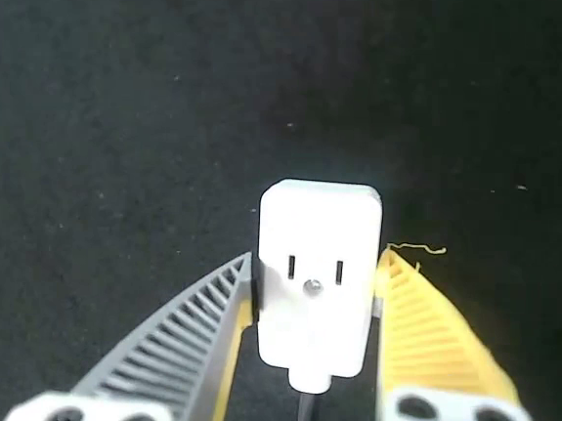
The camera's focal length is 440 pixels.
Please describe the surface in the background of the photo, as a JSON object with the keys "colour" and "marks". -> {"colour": "black", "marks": "small light specks"}
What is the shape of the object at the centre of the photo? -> Rectangular with rounded corners
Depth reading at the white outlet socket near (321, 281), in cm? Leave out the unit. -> 11.9
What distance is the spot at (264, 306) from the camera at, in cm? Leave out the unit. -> 12.4
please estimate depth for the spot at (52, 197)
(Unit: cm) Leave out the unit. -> 16.0
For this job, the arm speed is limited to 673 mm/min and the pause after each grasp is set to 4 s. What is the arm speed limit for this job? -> 673 mm/min
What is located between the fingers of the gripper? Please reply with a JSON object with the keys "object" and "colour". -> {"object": "electrical outlet socket with a cord", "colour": "white"}
